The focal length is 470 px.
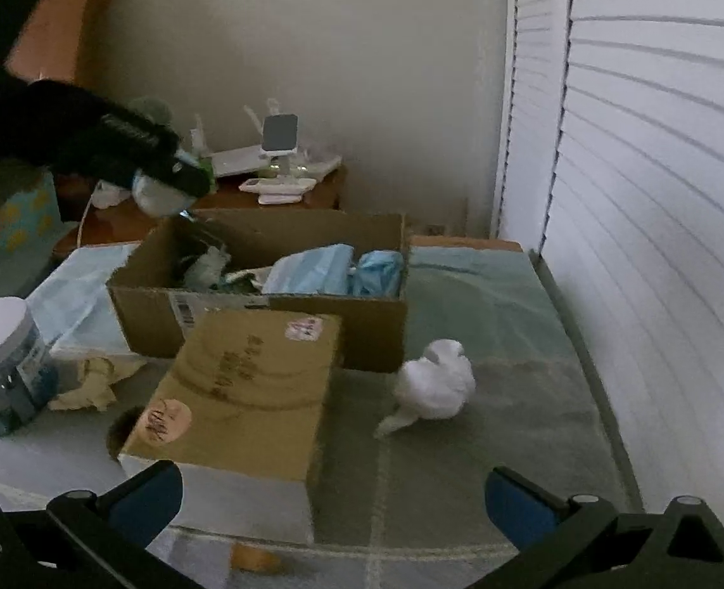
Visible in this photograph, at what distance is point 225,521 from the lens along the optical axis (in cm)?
21.1

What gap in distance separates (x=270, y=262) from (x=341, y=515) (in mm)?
267

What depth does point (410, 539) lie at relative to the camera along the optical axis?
0.221m

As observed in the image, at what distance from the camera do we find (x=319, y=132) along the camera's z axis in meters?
0.986

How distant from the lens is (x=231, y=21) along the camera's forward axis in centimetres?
86.4

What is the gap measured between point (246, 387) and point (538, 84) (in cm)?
63.7

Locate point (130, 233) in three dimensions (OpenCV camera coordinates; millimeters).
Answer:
(-384, -112, 723)

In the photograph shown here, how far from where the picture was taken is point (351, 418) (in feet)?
0.969

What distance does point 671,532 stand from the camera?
0.207 feet

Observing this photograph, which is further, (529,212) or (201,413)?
(529,212)

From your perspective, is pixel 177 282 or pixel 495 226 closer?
pixel 177 282

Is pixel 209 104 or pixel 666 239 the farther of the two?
pixel 209 104

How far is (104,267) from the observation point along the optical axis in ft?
1.636

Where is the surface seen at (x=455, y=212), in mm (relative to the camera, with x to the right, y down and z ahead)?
(212, -190, 1061)

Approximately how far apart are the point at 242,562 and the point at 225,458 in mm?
57

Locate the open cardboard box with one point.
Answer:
(257,278)

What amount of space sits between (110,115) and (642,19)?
34.3 centimetres

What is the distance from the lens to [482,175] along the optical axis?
98.7 centimetres
